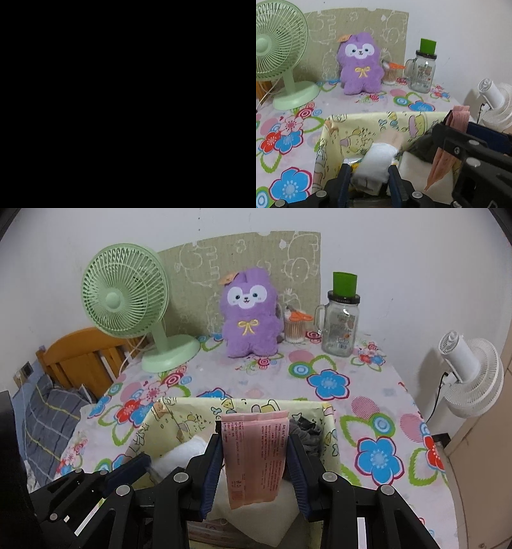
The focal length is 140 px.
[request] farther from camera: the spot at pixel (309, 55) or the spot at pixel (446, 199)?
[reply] the spot at pixel (309, 55)
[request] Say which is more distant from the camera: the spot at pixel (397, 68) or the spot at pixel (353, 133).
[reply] the spot at pixel (397, 68)
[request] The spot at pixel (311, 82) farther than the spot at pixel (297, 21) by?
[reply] 224 millimetres
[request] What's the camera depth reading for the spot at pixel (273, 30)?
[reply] 197 millimetres
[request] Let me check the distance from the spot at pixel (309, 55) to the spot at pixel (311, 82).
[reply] 111 millimetres
